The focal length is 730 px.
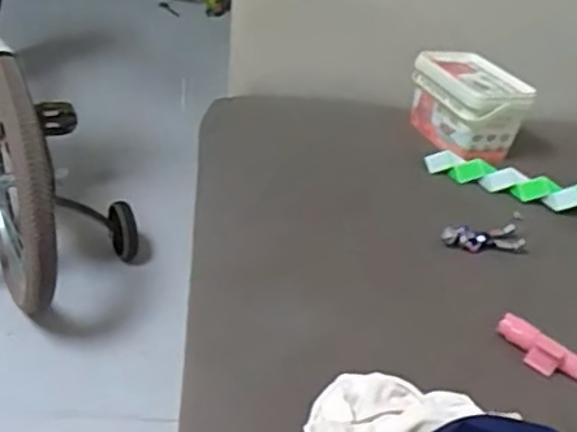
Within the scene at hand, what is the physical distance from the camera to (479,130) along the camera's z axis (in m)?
1.040

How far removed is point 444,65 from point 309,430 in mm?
691

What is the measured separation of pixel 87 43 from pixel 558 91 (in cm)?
141.8

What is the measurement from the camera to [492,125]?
103.7 cm

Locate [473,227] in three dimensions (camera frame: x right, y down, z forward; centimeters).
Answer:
(22.4, 1.3, 88.8)

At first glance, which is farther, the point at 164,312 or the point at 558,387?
the point at 164,312

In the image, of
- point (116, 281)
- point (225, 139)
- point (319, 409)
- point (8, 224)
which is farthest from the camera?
point (116, 281)

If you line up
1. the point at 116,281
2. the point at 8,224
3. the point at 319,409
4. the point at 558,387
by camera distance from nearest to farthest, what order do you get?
the point at 319,409 → the point at 558,387 → the point at 8,224 → the point at 116,281

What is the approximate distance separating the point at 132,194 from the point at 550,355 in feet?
3.798

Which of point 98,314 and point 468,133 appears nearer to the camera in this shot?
point 468,133

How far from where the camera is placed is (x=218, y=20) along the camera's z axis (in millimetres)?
2605

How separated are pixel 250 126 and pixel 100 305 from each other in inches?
19.44

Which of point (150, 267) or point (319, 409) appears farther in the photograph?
point (150, 267)

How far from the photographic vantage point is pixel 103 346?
1243 mm

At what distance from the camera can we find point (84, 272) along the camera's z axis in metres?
1.398

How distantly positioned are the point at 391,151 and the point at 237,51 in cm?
41.0

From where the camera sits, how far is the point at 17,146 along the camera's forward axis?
113.6 centimetres

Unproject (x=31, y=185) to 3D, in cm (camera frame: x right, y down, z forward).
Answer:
(-42.3, -5.0, 118.0)

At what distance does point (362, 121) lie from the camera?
110.5cm

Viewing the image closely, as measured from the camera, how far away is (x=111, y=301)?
1.329 meters

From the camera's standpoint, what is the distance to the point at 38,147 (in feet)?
3.703

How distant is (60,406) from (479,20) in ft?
3.147

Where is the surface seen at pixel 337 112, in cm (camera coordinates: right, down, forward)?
(7.6, -16.0, 112.5)
